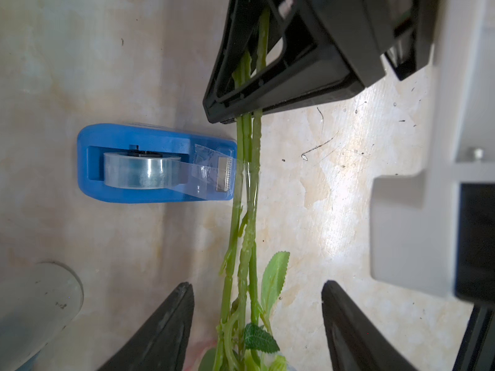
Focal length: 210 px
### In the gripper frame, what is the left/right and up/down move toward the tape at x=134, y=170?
left: 8.1 centimeters; up: 2.9 centimeters

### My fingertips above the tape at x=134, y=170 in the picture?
no

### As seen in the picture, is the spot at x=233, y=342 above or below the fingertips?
below

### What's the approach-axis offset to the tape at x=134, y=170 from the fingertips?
6.4 centimeters

